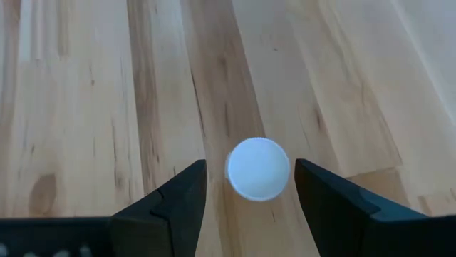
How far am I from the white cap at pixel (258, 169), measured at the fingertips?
0.5 in.
